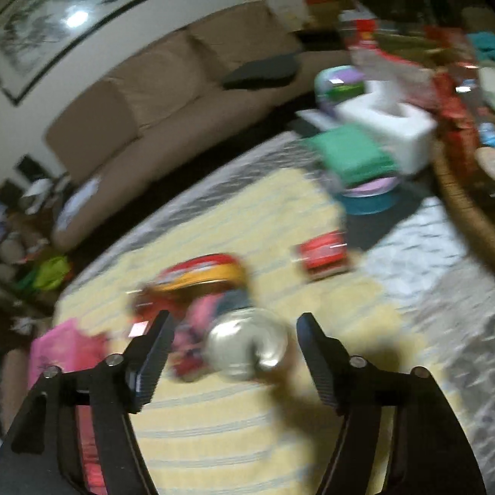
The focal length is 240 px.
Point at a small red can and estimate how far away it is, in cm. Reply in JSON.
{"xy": [322, 256], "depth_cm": 24.1}
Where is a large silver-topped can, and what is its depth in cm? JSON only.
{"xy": [248, 341], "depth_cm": 19.7}
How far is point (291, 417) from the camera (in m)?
0.20
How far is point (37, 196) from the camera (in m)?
0.87
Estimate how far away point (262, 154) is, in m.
0.49
